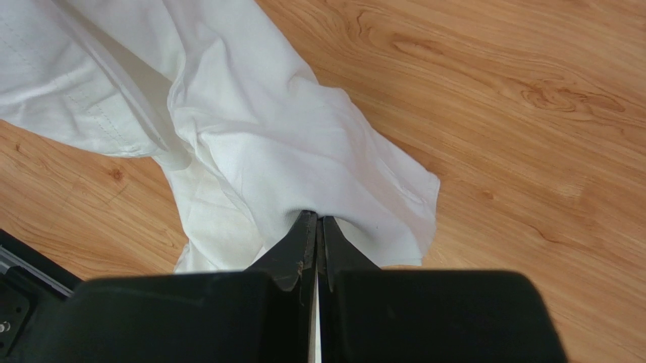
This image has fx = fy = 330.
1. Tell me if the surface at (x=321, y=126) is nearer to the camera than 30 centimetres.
yes
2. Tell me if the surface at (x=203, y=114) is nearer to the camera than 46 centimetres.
yes
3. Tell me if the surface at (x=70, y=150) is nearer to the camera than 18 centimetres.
no
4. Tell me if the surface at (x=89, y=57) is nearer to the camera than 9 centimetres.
no
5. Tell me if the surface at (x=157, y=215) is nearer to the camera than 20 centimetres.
no
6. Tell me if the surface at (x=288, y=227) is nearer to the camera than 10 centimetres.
no
